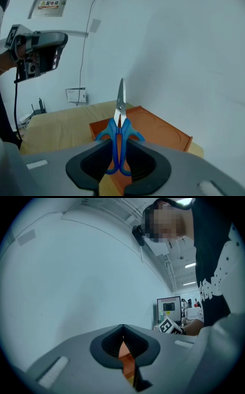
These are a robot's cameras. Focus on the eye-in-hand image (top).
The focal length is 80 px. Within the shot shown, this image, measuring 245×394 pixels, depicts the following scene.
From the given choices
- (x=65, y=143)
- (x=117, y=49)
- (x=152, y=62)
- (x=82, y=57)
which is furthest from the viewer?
(x=82, y=57)

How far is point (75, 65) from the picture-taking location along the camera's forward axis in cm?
92.5

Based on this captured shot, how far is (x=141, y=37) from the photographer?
387 millimetres

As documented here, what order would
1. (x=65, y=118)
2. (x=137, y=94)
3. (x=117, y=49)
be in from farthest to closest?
(x=117, y=49) → (x=137, y=94) → (x=65, y=118)

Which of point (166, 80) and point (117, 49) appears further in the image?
point (117, 49)

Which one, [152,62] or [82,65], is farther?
[82,65]

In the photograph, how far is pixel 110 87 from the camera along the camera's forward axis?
2.314 feet

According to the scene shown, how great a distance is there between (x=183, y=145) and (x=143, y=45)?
0.49 meters

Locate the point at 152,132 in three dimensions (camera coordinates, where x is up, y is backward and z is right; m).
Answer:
(-0.110, -0.222, 0.095)

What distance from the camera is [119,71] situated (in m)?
0.58

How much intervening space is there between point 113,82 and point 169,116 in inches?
19.57

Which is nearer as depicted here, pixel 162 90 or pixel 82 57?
pixel 162 90

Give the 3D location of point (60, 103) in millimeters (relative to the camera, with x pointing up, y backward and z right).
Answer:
(-85, -983, -960)

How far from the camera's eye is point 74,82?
99.9cm

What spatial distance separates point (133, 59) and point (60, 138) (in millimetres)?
551

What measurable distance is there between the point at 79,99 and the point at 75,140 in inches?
39.27

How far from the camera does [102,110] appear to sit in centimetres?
42.5

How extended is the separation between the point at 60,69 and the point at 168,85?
3.991 ft

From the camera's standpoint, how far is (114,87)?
65.4cm

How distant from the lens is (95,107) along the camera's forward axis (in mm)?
453

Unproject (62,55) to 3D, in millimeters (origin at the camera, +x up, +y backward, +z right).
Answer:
(574, -777, -786)

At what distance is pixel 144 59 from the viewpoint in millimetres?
394

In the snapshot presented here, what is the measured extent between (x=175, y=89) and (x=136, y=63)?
26.8 centimetres
